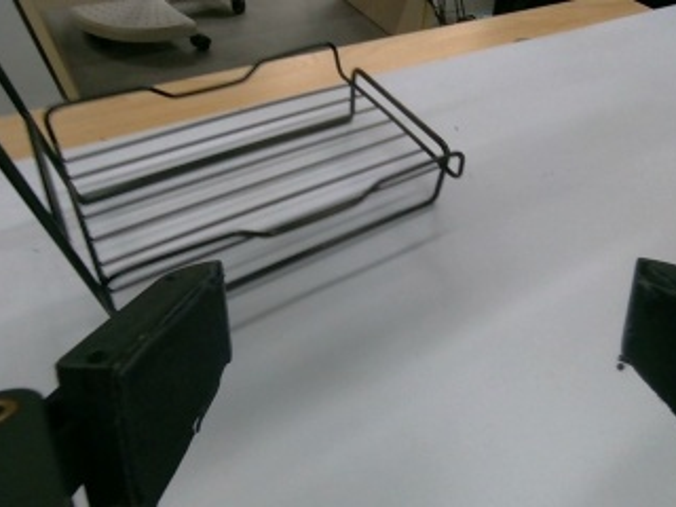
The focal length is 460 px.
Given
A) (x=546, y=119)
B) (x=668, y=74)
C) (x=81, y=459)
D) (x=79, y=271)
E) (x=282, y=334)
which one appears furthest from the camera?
(x=668, y=74)

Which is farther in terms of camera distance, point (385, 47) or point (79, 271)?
point (385, 47)

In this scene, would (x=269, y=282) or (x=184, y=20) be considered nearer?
(x=269, y=282)

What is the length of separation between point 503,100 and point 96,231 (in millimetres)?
331

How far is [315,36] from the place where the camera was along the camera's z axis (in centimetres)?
179.5

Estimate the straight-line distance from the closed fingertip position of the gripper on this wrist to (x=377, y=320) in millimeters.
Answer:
135

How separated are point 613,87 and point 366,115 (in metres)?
0.25

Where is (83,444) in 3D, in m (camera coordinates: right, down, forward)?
(-0.034, 0.026, 0.064)

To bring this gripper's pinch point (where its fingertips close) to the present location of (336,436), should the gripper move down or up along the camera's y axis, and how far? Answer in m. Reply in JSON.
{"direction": "down", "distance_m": 0.074}

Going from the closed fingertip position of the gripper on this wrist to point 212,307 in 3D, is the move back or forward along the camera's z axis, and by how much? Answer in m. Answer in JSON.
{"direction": "back", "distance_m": 0.027}

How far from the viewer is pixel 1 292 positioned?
0.843ft

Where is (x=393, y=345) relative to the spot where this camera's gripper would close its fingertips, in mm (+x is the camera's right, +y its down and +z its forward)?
(10, 40, 123)

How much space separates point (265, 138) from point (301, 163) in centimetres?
4.0

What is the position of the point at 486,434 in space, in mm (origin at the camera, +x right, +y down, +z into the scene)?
(68, 83, 204)

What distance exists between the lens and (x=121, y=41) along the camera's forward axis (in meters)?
1.72

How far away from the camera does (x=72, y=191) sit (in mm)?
299

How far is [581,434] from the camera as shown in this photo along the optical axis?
20.3cm

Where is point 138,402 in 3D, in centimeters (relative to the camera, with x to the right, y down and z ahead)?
(-2.7, 2.0, 6.5)

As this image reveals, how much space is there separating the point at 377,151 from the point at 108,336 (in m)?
0.29

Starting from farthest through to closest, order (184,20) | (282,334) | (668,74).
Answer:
(184,20), (668,74), (282,334)

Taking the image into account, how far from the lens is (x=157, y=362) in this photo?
0.227 feet

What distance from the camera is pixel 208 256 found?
0.900ft

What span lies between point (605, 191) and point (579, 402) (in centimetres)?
17.3

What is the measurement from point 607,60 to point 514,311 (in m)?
0.35

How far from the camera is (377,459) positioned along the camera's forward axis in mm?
198

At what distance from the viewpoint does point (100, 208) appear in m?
0.30
